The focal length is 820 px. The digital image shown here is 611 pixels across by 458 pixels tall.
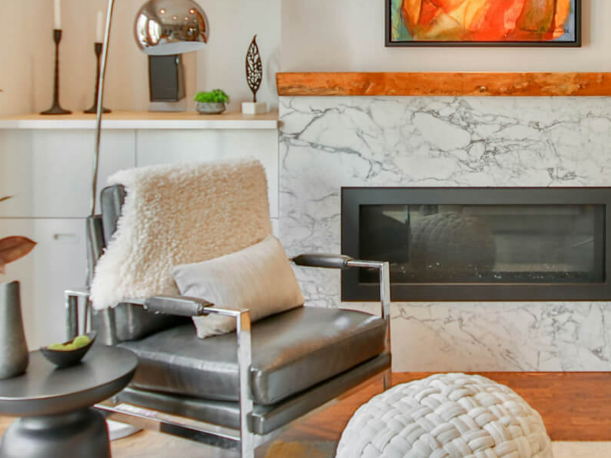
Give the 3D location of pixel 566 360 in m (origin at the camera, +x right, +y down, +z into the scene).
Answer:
(1.14, 0.58, 3.50)

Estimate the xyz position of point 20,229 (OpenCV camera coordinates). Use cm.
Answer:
(-117, -2, 383)

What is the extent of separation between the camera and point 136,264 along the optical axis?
275cm

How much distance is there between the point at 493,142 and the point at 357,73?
0.65 meters

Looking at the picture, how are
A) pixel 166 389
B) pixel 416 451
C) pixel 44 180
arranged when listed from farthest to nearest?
pixel 44 180 > pixel 166 389 > pixel 416 451

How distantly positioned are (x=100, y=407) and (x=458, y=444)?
1239 millimetres

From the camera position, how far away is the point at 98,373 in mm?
2334

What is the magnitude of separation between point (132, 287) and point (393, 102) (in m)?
1.37

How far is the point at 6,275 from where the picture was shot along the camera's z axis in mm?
3901

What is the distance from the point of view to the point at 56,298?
3867mm

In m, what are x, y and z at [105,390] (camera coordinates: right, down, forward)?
(-0.48, 0.39, 2.27)

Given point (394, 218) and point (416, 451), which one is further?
point (394, 218)

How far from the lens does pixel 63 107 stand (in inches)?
167

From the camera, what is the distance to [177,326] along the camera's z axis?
2.87 meters

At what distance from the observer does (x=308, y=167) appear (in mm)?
3612

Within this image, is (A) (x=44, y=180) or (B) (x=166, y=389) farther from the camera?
(A) (x=44, y=180)

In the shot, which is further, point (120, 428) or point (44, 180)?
point (44, 180)

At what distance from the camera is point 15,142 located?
377 centimetres

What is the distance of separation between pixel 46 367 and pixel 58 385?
152 mm

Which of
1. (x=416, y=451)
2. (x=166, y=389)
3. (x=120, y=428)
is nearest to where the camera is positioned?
(x=416, y=451)

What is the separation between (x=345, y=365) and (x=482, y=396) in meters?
0.59

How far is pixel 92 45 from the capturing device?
4299 millimetres

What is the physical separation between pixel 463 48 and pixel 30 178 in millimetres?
1912
